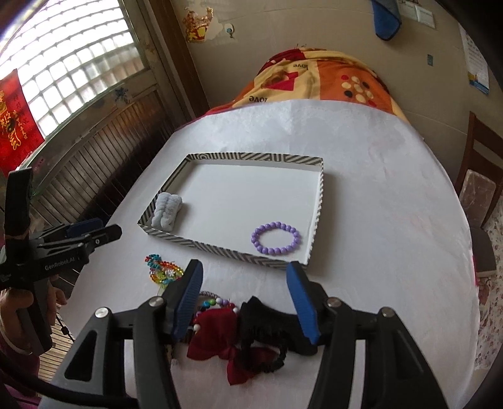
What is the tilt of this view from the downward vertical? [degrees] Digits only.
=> 42
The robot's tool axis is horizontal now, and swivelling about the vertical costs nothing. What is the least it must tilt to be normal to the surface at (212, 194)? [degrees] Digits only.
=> 89
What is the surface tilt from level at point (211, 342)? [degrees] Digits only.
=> 16
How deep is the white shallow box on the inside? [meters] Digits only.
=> 0.030
